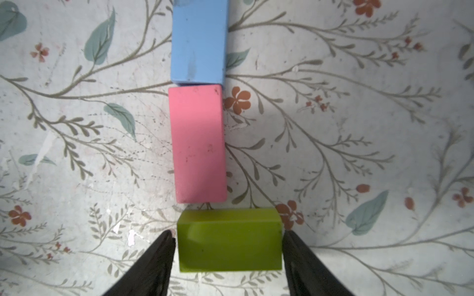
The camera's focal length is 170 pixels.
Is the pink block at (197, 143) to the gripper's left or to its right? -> From what I can see, left.
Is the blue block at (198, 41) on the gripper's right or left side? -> It's left for the blue block at (198, 41).
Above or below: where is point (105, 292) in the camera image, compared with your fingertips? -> Point (105, 292) appears below the fingertips in the camera image.
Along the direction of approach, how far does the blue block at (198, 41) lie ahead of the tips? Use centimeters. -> 3.7 cm more.
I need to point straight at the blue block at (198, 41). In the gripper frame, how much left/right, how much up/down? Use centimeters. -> Move 1.7 cm to the left and 9.4 cm up.
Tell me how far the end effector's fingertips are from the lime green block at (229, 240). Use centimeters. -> Distance is 0.2 cm.
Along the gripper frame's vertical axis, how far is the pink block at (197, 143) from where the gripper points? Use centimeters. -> The gripper's vertical error to the pink block at (197, 143), expressed in its own frame, is 4.8 cm up.
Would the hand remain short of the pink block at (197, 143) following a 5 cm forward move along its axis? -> Nope.
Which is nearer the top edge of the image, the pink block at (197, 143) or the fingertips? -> The pink block at (197, 143) is closer to the top edge than the fingertips.
